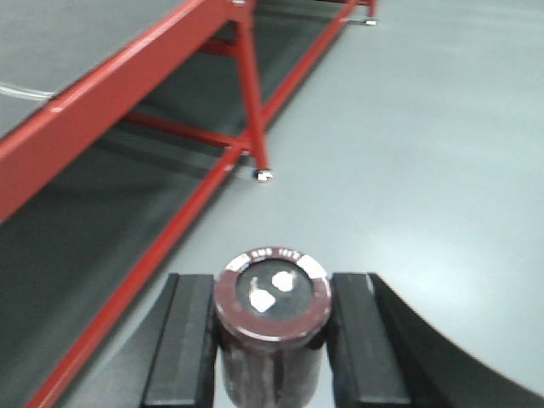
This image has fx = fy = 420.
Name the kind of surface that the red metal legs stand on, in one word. Floor
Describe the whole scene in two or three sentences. A gripper with two black fingers holds a dark, shiny cylinder with a brownish rim around its top. Behind it, a red metal frame with legs runs diagonally along the left side. The rest of the view is a smooth, pale grey-green surface with soft reflections.
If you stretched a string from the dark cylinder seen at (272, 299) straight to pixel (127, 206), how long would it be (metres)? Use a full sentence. Between the dark cylinder seen at (272, 299) and pixel (127, 206), the distance is 1.53 m.
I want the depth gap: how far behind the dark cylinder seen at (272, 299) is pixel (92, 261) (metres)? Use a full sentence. With the dark cylinder seen at (272, 299) set to zero depth, pixel (92, 261) sits at 1.26 m.
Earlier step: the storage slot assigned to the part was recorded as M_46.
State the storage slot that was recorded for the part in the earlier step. The recorded storage slot was M_46.
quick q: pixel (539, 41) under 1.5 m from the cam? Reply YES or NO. NO
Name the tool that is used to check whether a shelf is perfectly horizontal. A spirit level
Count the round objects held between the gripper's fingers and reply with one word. One
